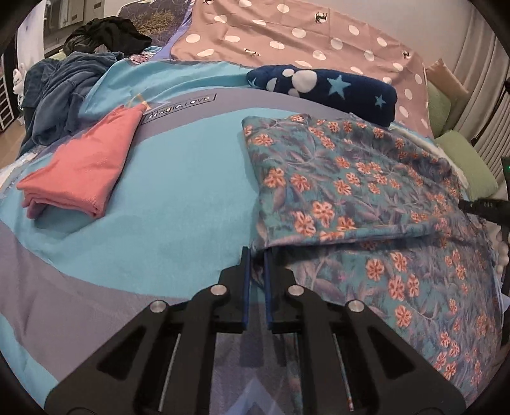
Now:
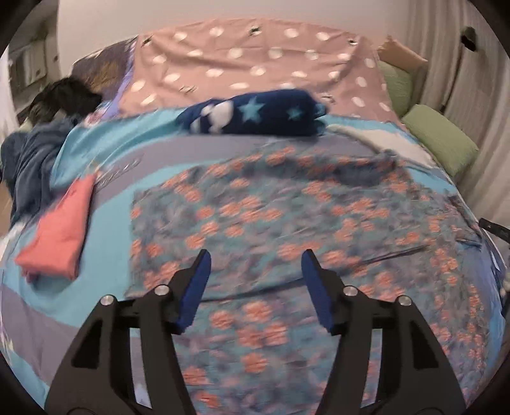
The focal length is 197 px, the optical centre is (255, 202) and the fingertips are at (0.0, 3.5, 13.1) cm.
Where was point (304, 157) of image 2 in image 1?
[399, 139]
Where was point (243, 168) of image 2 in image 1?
[351, 131]
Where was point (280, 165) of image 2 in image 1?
[382, 140]
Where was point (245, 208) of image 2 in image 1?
[374, 171]
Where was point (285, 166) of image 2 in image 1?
[382, 142]
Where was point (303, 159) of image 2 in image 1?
[399, 140]
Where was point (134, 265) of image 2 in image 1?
[278, 201]
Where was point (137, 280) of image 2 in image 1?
[284, 222]
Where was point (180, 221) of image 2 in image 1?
[322, 162]
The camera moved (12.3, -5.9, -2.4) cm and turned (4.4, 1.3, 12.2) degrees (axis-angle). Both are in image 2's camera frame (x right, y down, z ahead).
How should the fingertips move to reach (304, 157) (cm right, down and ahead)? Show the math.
In image 1: (399, 139)
Lens distortion: too large to triangulate
Estimated depth ≈ 27.0 cm
Right of the camera ≈ 7.0 cm
Down from the camera ≈ -6.4 cm
Offset = (right, down, depth) − fingertips = (7.0, -6.4, 27.0) − (0.0, 3.5, 13.1) = (7.0, -9.9, 13.9) cm
Would closing now pinch that exact spot? no
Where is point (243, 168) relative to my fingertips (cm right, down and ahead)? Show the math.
In image 1: (351, 131)
Lens distortion: too large to triangulate
Estimated depth ≈ 26.9 cm
Right of the camera = (x − centre x) × depth ÷ focal length = (243 − 255) × 26.9 ÷ 197 = -1.6 cm
Down from the camera = (y − centre y) × depth ÷ focal length = (168 − 202) × 26.9 ÷ 197 = -4.6 cm
Offset = (right, down, depth) − fingertips = (-1.6, -4.6, 26.9) − (0.0, 3.5, 13.1) = (-1.6, -8.1, 13.8) cm
Would closing now pinch that exact spot? no
